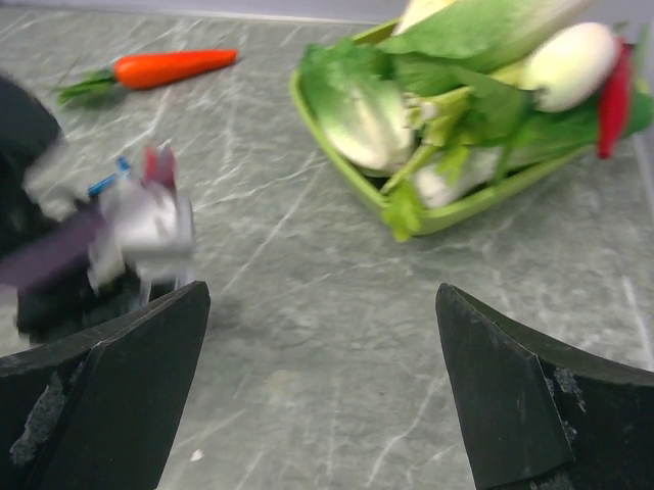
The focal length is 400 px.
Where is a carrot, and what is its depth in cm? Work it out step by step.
Pixel: (148, 70)
Endpoints: (81, 81), (236, 55)
Span in pixels = √((236 - 81)² + (81 - 55)²) = 157 px
True span ≈ 21.9 cm
Distance = focal length × true span / span in pixels = 400 × 21.9 / 157 = 55.8 cm
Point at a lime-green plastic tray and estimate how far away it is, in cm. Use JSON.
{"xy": [434, 219], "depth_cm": 37.4}
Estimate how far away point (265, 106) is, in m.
0.566
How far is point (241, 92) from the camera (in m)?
0.584
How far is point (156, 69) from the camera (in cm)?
57.8
